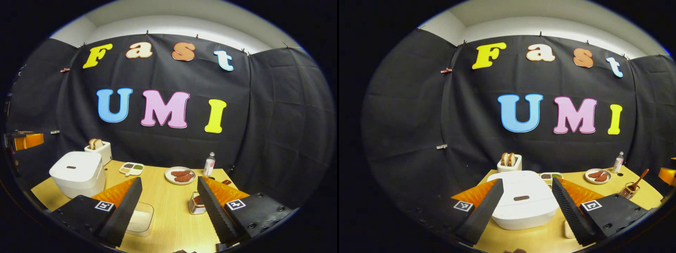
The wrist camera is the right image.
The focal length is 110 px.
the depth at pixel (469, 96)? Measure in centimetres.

About 83.3 centimetres

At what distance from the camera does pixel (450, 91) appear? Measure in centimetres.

About 84.3 centimetres

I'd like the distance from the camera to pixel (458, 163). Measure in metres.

About 0.889 metres

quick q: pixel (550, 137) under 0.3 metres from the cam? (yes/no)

No

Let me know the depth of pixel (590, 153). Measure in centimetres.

About 68.1 centimetres

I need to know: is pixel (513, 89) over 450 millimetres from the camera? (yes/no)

Yes

